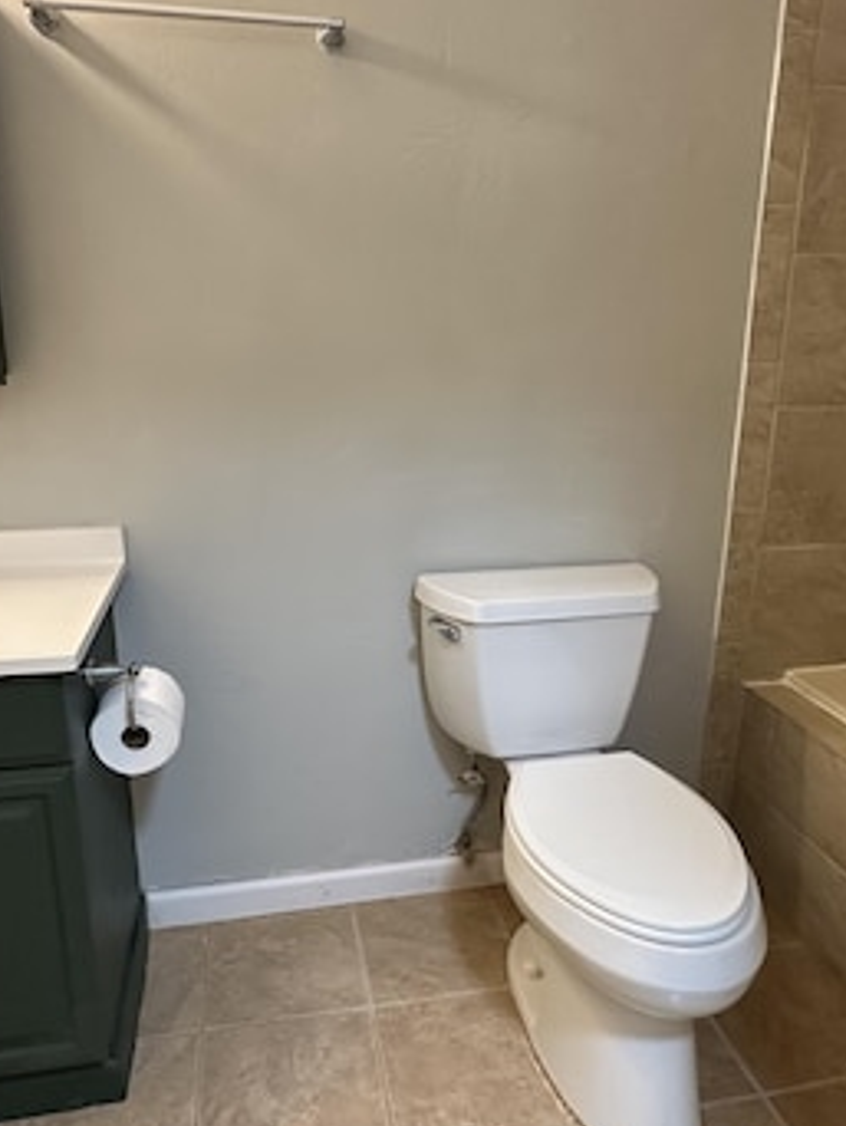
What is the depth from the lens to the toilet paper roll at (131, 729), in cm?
129.5
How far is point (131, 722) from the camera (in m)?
1.302
